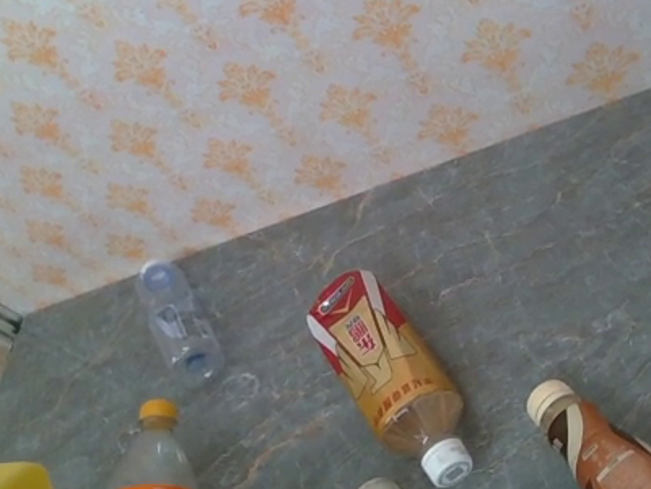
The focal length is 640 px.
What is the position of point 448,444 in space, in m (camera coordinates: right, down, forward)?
(0.080, 0.130, 0.406)

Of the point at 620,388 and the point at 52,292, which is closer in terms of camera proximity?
the point at 620,388

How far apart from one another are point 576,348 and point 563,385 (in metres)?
0.04

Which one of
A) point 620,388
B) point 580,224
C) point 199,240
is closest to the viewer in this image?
point 620,388

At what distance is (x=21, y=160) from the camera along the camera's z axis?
69.1 centimetres

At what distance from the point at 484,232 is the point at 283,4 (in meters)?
0.25

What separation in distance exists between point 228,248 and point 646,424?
19.04 inches

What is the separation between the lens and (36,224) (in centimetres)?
77.7

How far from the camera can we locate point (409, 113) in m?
0.59

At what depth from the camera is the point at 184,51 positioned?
1.841ft

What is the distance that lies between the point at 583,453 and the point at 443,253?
0.768ft

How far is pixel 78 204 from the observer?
738mm

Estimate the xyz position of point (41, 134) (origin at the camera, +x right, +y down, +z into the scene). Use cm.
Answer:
(-28.4, -11.0, 65.7)

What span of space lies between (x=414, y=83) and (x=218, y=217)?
285mm

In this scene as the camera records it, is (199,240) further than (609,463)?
Yes

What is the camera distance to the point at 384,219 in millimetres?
624

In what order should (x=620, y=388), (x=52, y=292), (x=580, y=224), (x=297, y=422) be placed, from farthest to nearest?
(x=52, y=292) > (x=297, y=422) > (x=580, y=224) > (x=620, y=388)

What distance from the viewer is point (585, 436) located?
0.36 m

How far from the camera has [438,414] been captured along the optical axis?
425 mm

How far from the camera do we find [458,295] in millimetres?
522

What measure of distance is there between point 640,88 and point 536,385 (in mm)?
283

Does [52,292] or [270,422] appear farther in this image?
[52,292]

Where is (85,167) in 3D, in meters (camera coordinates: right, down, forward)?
(-0.253, -0.081, 0.690)
